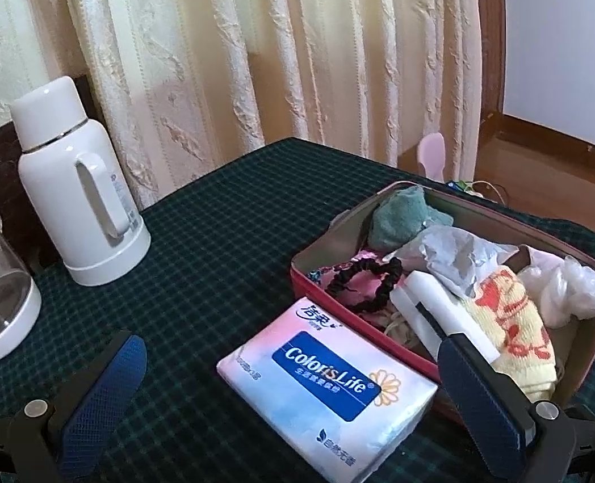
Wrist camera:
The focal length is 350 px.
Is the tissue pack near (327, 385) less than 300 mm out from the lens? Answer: yes
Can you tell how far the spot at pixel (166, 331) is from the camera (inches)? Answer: 12.4 in
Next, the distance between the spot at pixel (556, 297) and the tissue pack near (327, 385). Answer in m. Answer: 0.179 m
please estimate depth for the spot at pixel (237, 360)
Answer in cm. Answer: 22.7 cm
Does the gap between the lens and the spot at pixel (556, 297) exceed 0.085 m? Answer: yes
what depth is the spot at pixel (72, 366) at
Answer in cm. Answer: 28.5 cm
